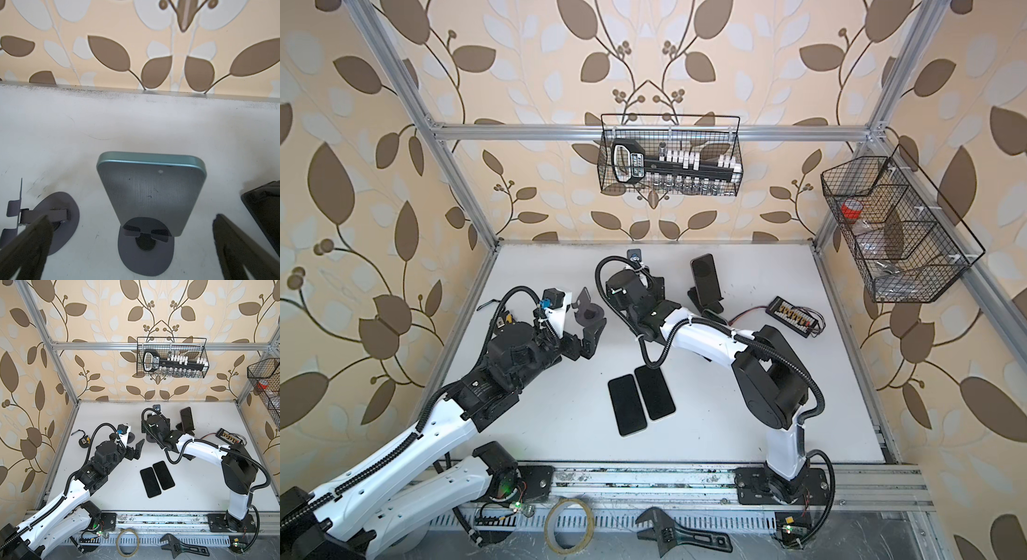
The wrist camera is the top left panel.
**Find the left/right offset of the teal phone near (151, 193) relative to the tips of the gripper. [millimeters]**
right: 16 millimeters

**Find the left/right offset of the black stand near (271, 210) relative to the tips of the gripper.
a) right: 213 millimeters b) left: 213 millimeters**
a

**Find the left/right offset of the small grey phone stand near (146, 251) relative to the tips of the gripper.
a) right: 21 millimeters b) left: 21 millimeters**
a

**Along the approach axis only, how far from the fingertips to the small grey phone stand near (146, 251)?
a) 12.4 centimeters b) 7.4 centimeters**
b

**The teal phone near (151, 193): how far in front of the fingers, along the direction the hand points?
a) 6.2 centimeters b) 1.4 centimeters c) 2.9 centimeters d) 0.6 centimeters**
c

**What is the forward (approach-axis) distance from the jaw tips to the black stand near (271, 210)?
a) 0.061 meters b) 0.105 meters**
b

